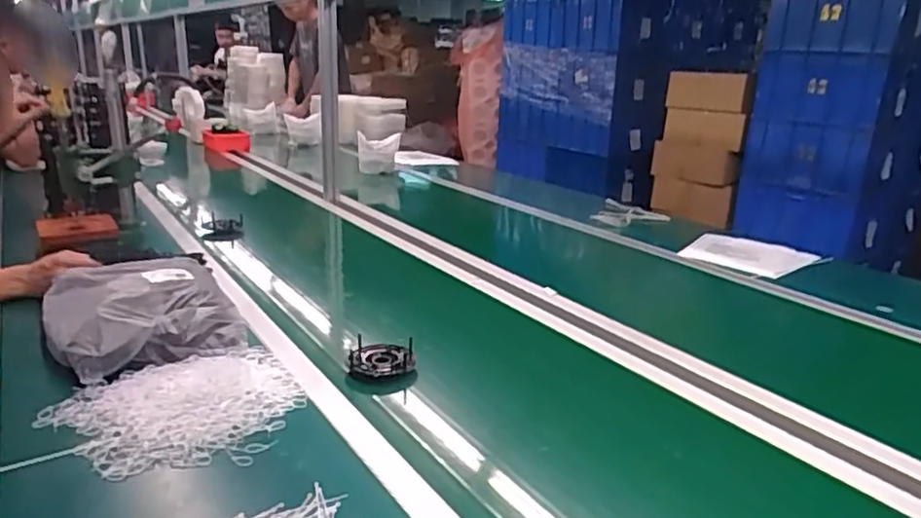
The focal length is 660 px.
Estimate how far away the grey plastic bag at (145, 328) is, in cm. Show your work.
Edges: (49, 351), (235, 304)
Actual size ≈ 29.9 cm
Apparent size = √((235 - 49)² + (351 - 304)²) = 192 px
Distance = focal length × actual size / apparent size = 660 × 29.9 / 192 = 102.8 cm
